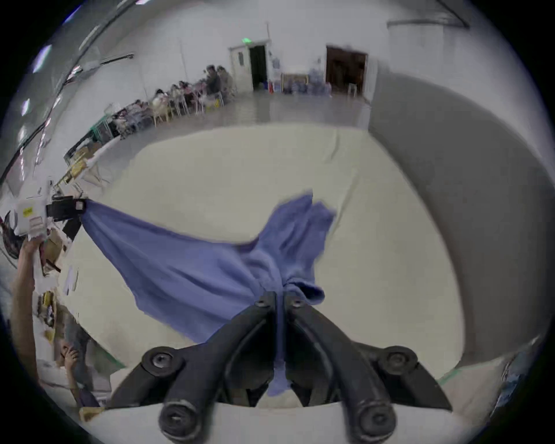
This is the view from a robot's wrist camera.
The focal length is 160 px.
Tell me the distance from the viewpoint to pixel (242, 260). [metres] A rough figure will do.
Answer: Maybe 0.43 m.
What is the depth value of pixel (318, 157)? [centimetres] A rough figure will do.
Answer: Looks like 76 cm.
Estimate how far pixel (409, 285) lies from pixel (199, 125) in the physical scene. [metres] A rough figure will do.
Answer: It's about 4.00 m.
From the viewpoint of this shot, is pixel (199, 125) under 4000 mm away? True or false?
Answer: True
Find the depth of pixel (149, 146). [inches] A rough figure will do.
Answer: Close to 45 in.
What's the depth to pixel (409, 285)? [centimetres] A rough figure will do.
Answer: It's roughly 36 cm from the lens.
